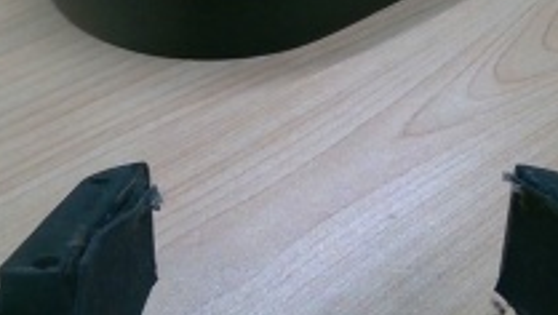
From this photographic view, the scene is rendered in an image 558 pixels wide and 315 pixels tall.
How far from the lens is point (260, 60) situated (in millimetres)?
211

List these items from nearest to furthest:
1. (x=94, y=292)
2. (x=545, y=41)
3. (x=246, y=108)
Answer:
1. (x=94, y=292)
2. (x=246, y=108)
3. (x=545, y=41)

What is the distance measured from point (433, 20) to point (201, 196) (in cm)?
12.2

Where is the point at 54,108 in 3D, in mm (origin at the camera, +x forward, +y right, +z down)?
(193, -75, -16)

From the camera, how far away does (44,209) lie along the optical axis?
0.544ft

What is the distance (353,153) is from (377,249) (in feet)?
0.12

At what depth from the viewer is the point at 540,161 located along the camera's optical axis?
18.2 centimetres

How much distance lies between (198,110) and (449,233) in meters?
0.09

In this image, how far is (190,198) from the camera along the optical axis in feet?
0.56

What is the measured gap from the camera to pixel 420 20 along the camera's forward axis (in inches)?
9.04

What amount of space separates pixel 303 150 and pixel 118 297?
10.7cm

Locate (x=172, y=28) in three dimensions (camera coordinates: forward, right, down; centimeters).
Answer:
(20.1, -3.7, -4.5)

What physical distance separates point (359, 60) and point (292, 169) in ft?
0.19

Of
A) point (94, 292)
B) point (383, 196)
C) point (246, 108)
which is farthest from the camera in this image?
point (246, 108)

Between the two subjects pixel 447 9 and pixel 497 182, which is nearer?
pixel 497 182

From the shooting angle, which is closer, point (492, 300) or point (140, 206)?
point (140, 206)

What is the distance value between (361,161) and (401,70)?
4.7 cm

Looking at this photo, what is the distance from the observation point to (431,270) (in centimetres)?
15.6

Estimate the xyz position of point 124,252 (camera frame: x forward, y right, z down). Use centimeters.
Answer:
(8.5, -2.3, 1.4)

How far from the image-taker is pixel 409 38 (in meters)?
0.22

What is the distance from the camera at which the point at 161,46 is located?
208mm

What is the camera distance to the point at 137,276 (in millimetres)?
92

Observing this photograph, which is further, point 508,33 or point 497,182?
point 508,33
